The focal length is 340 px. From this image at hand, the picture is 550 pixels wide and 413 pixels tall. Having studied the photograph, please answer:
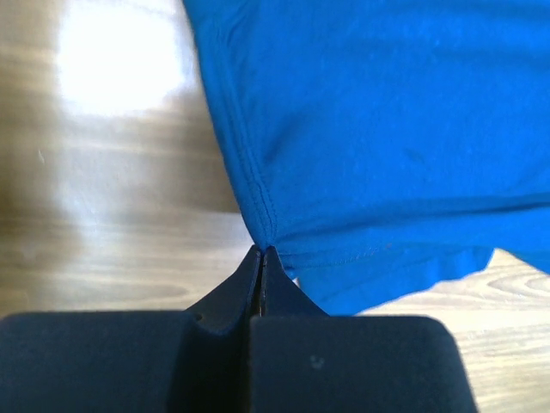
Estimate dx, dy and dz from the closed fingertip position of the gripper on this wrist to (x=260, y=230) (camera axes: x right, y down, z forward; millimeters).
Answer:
(-2, -9, 20)

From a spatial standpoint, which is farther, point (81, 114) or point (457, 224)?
point (457, 224)

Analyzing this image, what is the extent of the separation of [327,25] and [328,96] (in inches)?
1.43

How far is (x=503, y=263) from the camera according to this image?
281 millimetres

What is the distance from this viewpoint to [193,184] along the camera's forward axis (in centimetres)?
18.7

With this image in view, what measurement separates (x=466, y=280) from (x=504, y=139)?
113 mm

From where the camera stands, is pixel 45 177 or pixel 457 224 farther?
pixel 457 224

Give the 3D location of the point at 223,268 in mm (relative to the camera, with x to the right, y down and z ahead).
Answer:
(-33, 35, 207)

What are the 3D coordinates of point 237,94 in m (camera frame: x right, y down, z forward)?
(-0.021, -0.061, 0.175)

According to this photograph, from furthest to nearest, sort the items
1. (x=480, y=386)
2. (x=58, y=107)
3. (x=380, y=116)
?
(x=480, y=386) > (x=380, y=116) > (x=58, y=107)

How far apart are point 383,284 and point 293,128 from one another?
129 millimetres

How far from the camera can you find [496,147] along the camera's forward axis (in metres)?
0.235

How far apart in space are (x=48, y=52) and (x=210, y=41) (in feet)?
0.241

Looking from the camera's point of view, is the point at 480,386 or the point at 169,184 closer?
the point at 169,184

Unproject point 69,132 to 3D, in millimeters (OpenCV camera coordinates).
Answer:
(-101, -38, 162)

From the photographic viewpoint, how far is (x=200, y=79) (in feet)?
0.569

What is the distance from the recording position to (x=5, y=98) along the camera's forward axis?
0.151m

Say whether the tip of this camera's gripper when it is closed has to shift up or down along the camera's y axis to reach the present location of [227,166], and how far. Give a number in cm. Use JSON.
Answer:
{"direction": "up", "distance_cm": 4.1}

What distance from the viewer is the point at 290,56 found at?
0.581ft

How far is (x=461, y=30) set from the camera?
199mm

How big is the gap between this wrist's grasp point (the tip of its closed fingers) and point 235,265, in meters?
0.064

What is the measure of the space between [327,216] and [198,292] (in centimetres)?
9.1

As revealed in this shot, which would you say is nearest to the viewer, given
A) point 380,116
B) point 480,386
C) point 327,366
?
point 327,366

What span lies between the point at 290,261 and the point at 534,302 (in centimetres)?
26.0

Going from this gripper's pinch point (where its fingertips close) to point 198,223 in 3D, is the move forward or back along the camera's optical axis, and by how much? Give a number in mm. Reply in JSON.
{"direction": "forward", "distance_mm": 45}

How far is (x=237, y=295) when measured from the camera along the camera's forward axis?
89mm

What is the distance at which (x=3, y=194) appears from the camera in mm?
162
